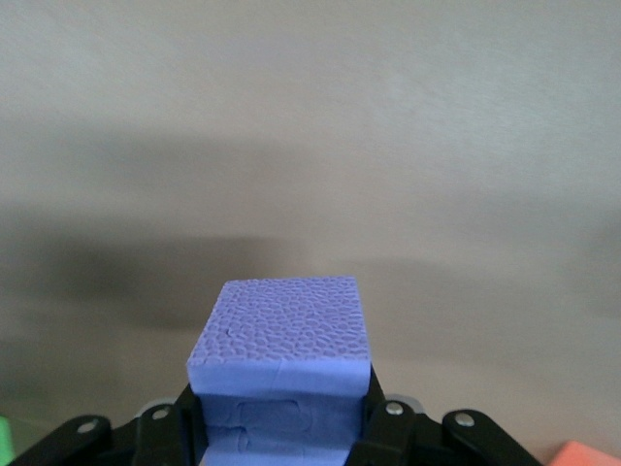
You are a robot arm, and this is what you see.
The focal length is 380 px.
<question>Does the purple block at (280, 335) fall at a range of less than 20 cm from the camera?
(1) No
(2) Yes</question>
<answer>(2)</answer>
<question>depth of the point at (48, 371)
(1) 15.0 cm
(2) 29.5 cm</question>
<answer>(2)</answer>
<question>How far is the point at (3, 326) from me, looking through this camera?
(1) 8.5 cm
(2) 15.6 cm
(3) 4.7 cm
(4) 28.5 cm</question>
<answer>(4)</answer>
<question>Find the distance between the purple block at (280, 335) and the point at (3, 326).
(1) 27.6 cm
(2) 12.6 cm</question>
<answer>(1)</answer>
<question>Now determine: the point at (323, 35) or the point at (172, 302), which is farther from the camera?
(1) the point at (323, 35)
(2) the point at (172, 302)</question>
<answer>(2)</answer>
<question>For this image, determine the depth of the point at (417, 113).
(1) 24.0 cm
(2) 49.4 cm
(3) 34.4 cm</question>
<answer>(1)</answer>
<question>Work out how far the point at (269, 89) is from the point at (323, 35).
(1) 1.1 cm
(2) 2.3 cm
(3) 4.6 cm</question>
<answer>(3)</answer>
